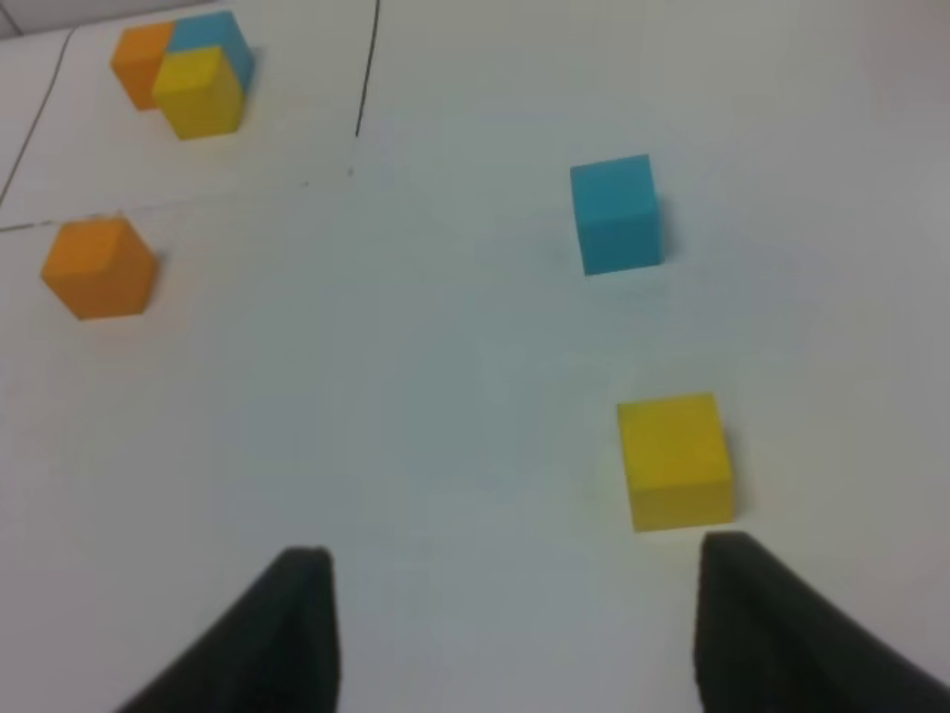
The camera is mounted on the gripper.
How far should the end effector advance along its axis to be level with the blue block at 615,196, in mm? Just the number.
335
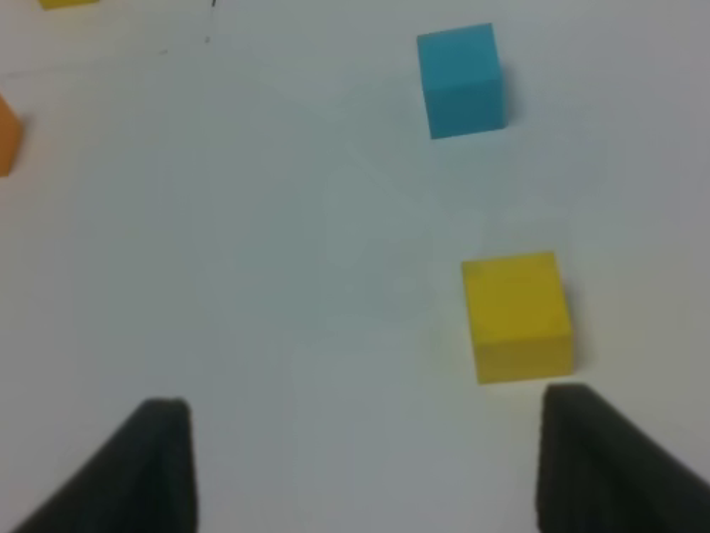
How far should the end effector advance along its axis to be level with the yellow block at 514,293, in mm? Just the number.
223
